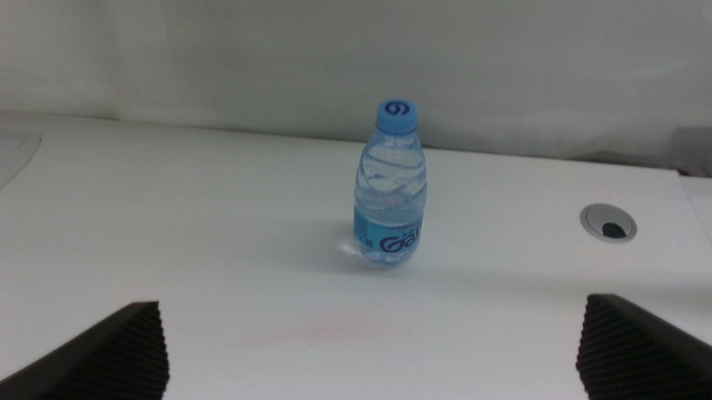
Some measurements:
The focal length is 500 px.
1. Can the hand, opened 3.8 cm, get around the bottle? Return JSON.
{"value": false}
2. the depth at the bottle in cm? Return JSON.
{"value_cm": 42.7}
